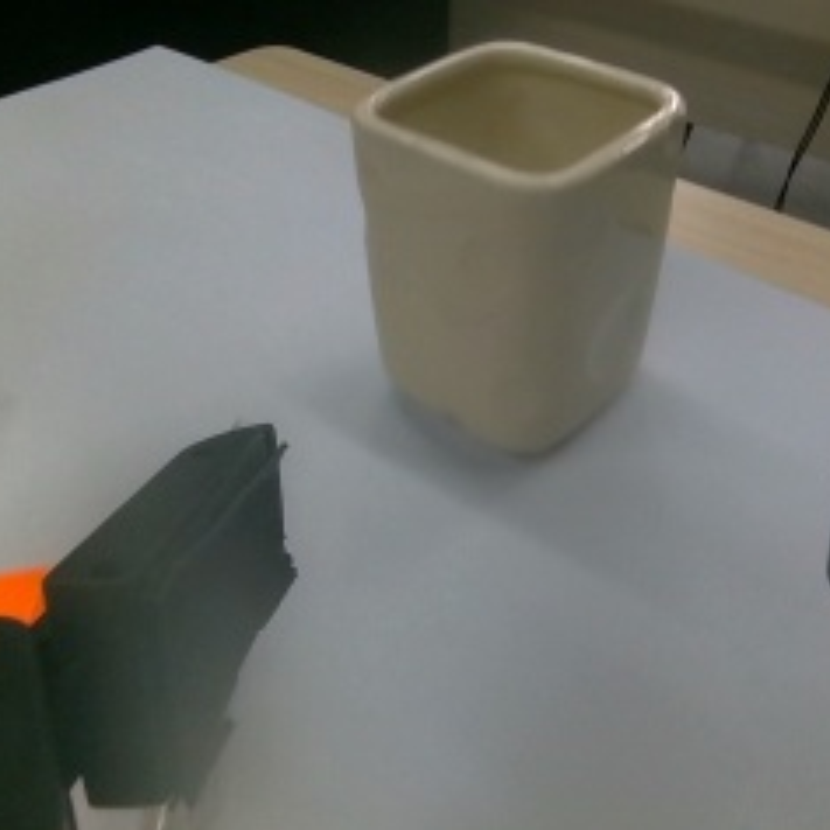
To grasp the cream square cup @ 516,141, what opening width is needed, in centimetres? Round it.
10 centimetres.
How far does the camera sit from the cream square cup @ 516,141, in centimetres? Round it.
27 centimetres.
